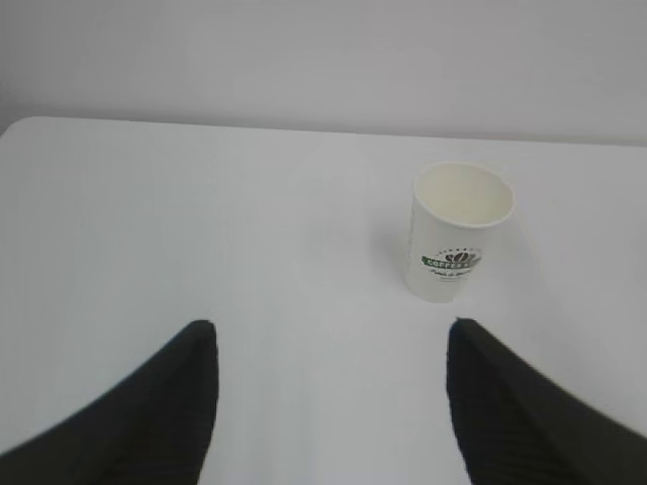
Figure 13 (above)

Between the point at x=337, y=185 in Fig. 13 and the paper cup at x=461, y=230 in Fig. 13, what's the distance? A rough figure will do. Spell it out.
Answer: Two hundred thirty-four millimetres
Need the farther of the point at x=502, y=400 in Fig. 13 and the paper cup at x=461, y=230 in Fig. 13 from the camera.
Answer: The paper cup at x=461, y=230 in Fig. 13
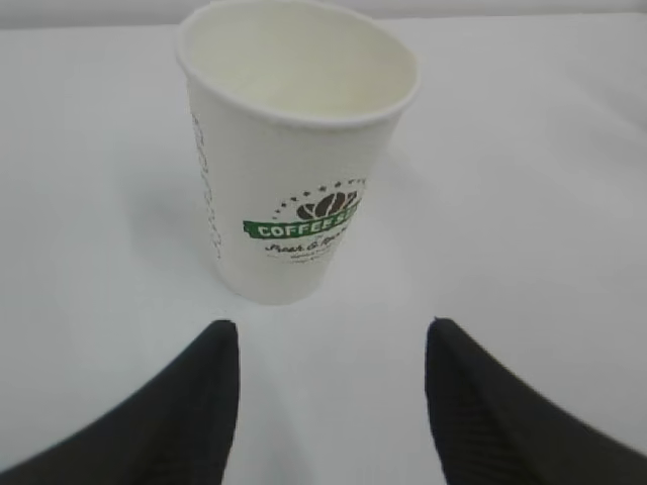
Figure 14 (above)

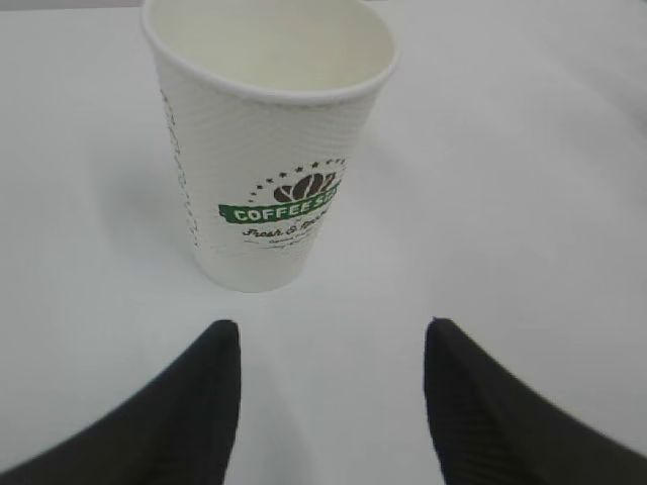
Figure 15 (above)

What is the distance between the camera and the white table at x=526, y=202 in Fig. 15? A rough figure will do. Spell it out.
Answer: Three hundred twenty-four millimetres
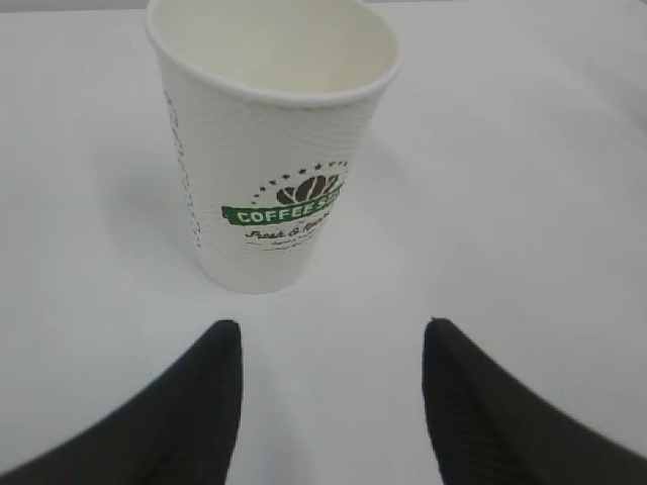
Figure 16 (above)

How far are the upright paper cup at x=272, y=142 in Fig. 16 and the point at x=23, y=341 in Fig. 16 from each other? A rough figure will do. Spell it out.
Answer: One hundred thirty-five millimetres
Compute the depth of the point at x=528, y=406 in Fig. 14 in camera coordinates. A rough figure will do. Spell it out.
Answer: Seventy-nine millimetres
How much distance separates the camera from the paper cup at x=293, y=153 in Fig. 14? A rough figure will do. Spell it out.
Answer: One hundred fifty-eight millimetres
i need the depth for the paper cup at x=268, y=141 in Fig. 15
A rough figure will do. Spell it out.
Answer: One hundred fifty-six millimetres
